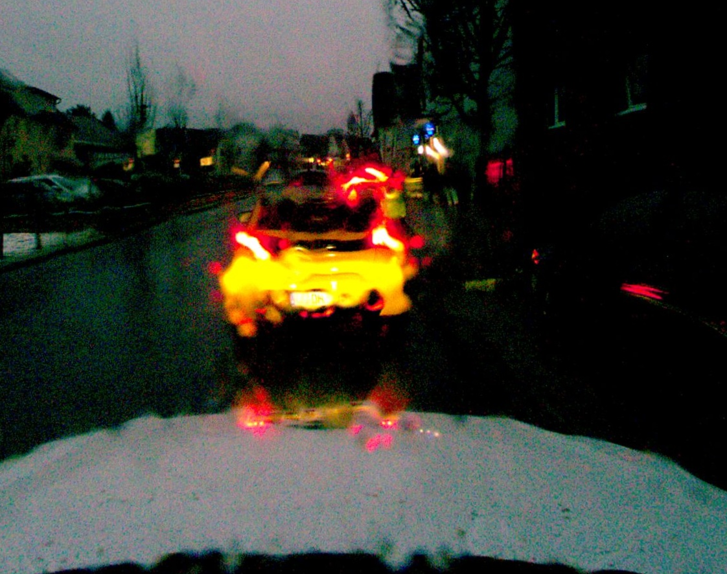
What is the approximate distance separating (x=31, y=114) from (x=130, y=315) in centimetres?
4653

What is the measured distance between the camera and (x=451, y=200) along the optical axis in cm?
2300

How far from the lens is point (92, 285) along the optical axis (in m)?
9.02

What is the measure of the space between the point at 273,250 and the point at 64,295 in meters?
3.82

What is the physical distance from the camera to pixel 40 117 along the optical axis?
4639cm

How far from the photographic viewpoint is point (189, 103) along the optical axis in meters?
28.6

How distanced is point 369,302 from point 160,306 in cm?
303

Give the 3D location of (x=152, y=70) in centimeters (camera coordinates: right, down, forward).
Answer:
(-820, -809, 2256)

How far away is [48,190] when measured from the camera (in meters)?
18.3

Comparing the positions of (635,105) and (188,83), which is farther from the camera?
(188,83)

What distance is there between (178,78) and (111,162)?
47562 millimetres

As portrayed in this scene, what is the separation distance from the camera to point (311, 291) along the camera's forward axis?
19.0 ft

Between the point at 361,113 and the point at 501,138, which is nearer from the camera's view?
the point at 501,138

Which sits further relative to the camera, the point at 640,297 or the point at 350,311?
the point at 350,311

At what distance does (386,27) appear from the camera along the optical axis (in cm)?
959

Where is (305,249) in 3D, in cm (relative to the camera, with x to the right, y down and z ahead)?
(-56, -35, 580)

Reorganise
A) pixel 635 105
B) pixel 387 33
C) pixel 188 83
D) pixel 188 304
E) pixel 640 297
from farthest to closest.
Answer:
pixel 188 83 → pixel 635 105 → pixel 387 33 → pixel 188 304 → pixel 640 297

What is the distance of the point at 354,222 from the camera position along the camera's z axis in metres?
5.89

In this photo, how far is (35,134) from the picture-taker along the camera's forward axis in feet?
151

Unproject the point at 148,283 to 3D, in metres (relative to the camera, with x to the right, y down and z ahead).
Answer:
(-3.15, -0.04, 8.95)

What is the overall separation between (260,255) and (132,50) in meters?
20.1

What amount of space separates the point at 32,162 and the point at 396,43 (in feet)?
148

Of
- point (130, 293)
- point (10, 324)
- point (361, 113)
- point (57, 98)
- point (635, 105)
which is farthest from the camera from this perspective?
point (57, 98)
